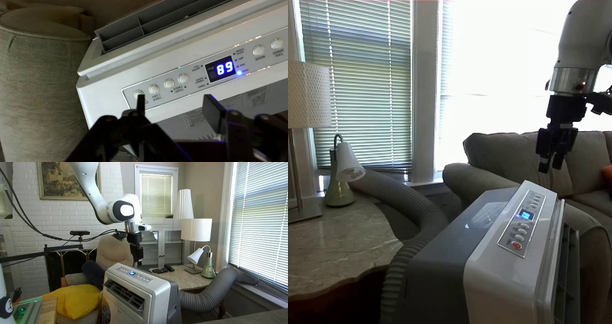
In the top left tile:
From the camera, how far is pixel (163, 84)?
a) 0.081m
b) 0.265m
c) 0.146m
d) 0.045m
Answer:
b
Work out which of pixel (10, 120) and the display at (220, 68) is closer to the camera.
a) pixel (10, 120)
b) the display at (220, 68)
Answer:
b
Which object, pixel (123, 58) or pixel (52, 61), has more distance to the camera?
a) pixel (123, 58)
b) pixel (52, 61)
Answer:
b
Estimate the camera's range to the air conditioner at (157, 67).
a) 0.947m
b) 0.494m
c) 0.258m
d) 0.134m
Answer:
c
